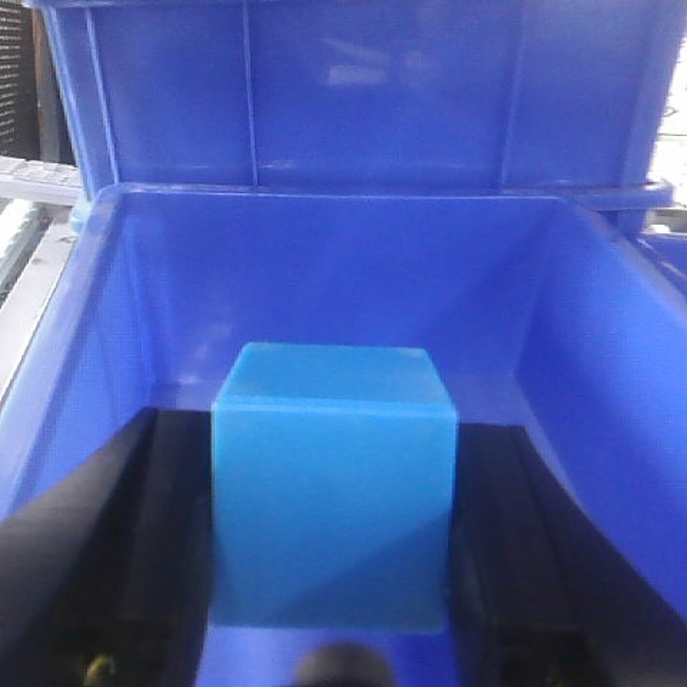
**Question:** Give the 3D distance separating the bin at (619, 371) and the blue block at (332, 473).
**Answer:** 383 mm or so.

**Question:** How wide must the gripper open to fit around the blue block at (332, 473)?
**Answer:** Around 34 mm, I'd say.

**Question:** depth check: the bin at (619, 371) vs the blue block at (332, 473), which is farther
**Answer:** The farther one is the bin.

